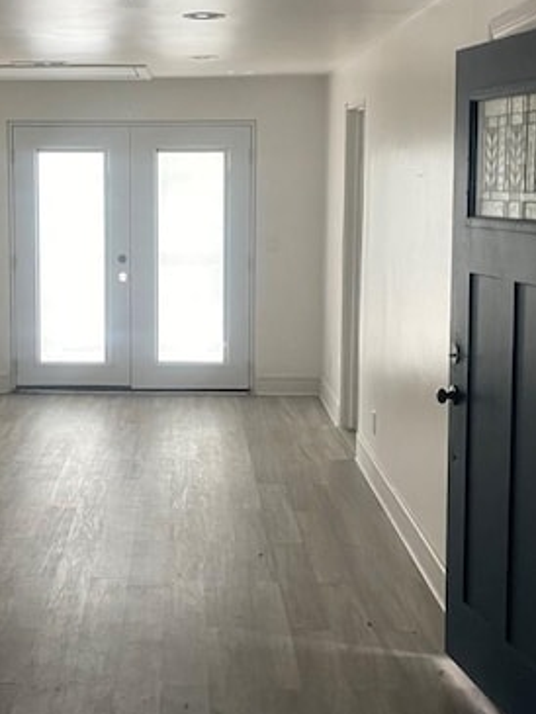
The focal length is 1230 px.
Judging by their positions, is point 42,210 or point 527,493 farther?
point 42,210

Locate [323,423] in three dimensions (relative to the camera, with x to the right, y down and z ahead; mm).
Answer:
(365, 443, 8387)

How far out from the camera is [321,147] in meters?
9.18

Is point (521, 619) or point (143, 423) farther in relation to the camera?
point (143, 423)

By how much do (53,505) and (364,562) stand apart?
170 cm

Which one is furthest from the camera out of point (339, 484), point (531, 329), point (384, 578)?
point (339, 484)

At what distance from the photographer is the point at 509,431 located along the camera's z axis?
3.77 metres

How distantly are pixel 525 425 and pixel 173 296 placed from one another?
19.3 feet

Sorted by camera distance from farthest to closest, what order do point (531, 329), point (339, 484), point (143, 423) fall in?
point (143, 423)
point (339, 484)
point (531, 329)

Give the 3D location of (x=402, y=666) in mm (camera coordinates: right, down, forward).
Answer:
(449, 1051, 4312)

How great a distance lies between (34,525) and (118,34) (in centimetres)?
245

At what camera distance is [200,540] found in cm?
568

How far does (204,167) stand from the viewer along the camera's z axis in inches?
362

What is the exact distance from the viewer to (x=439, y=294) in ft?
16.1

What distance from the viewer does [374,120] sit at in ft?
21.9

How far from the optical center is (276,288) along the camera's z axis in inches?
366

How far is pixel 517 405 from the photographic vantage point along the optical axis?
12.2 feet

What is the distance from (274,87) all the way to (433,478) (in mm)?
4819

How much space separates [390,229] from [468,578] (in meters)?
2.42

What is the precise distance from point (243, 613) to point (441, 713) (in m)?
1.02

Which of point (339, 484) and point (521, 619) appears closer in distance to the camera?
point (521, 619)

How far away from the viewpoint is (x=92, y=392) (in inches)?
368

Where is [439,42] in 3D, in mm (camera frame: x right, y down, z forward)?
(678, -1261, 4974)
